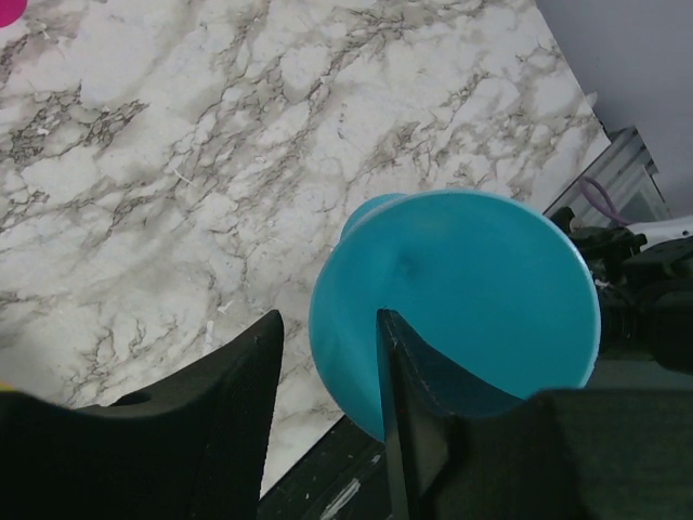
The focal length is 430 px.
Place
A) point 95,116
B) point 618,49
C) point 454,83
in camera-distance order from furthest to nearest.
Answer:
point 618,49 > point 454,83 > point 95,116

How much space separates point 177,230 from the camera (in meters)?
0.410

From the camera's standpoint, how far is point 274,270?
447 millimetres

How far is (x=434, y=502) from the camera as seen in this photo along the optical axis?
0.216 ft

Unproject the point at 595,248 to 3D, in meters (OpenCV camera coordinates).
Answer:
(0.263, -0.018, 0.454)

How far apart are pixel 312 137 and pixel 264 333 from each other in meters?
0.390

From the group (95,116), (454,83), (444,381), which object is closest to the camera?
(444,381)

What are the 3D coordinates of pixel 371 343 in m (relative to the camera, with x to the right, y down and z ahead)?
(0.008, 0.029, 0.158)

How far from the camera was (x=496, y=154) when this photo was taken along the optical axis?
1.888 ft

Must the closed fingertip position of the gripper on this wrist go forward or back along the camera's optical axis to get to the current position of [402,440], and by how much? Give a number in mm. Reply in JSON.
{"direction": "back", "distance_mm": 65}

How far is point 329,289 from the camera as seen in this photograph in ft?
0.426

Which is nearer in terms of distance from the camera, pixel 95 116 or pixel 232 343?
pixel 232 343

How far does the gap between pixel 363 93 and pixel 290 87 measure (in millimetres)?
88

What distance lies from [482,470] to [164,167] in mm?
427

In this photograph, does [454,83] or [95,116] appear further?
[454,83]

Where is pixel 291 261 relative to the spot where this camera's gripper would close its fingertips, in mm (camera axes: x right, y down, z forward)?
(-55, -23, 305)

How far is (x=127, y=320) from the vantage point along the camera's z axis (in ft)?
1.277

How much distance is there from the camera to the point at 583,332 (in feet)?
0.411

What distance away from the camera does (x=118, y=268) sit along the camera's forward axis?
1.275 feet

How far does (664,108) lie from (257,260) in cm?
64.1

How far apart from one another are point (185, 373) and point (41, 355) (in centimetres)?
36.2

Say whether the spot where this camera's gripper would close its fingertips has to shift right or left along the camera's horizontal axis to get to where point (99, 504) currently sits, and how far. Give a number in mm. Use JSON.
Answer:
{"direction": "left", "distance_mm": 19}

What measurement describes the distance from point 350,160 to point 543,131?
0.316 m

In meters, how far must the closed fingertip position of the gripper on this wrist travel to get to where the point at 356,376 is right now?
0.022

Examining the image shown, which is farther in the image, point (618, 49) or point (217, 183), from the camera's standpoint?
point (618, 49)

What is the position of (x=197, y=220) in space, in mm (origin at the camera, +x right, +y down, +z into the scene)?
(-151, -45, 418)

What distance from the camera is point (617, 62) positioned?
2.082ft
